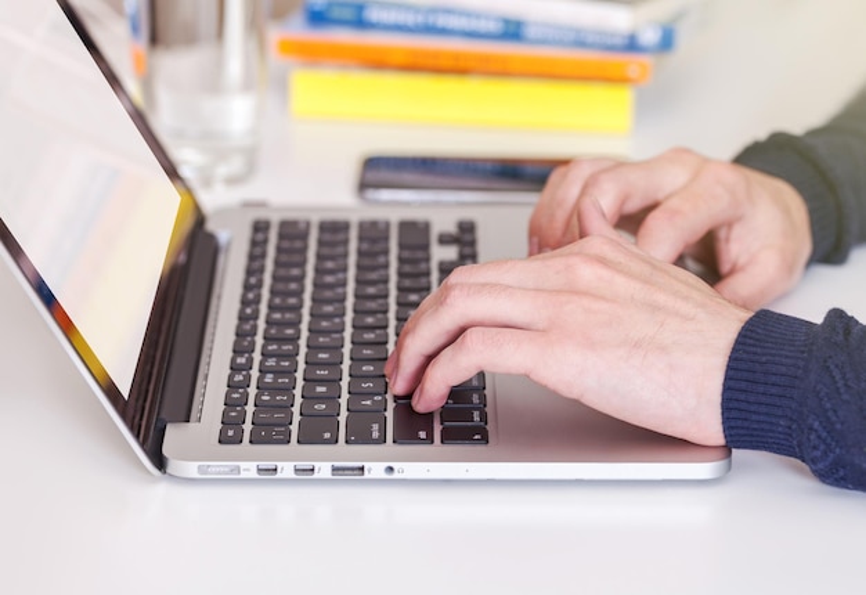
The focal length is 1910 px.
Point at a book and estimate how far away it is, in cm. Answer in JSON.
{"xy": [458, 56], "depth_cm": 109.0}
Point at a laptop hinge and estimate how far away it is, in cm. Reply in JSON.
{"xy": [190, 332], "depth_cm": 82.6}
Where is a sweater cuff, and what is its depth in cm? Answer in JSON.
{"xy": [765, 383], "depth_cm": 74.4}
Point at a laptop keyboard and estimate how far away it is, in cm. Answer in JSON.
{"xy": [341, 334], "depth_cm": 82.6}
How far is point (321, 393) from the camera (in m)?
0.774
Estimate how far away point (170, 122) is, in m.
1.014
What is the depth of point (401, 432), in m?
0.753
